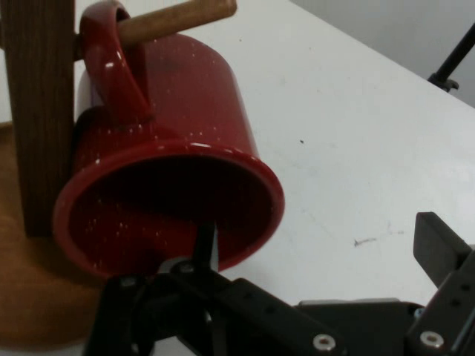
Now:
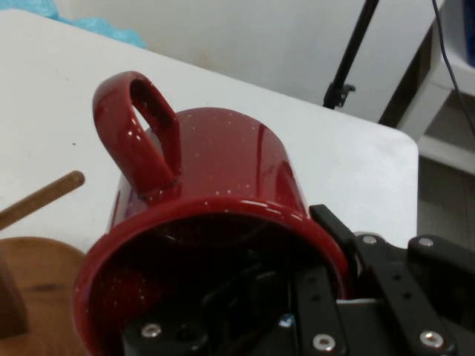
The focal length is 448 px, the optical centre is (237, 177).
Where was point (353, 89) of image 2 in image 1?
[456, 87]
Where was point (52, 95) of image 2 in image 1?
out of view
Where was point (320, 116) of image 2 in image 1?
[435, 96]
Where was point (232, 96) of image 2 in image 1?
[338, 49]
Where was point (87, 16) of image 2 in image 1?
out of view
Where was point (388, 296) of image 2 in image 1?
on the gripper
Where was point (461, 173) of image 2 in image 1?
out of view
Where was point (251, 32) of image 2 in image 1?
[344, 10]
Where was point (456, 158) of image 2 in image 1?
out of view
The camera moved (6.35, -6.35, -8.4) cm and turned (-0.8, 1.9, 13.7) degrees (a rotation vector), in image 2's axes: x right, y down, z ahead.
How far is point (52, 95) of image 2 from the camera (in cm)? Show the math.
In image 1: out of view, so can't triangulate
Depth ≈ 52.9 cm
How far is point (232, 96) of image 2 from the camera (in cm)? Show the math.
In image 1: (338, 49)
Lens distortion: small
Corrected for the turn = (338, 49) rotated by (0.8, -1.9, -13.7) degrees = (289, 24)
Shift in y = 24 - 96 = -72 px
Pixels from centre = 24 - 177 = -153 px
Depth = (focal length × move down - pixels from centre × move ahead) / shift = (448 × (-6.35) - (-153) × (-8.4)) / (-72) = (-2844.8 - 1285.2) / (-72) = -4130 / (-72) = 57.4 cm
